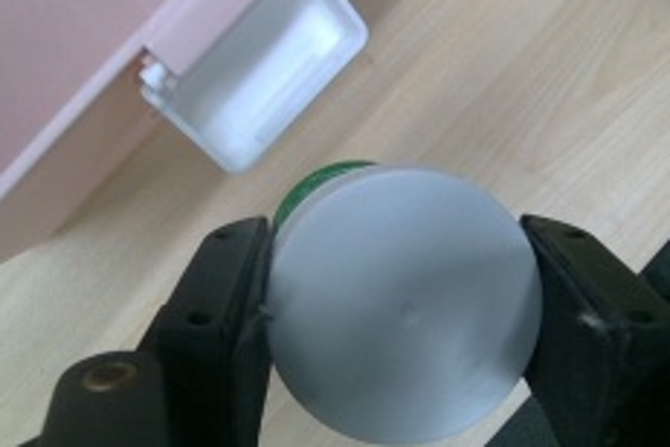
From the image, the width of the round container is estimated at 4 centimeters.
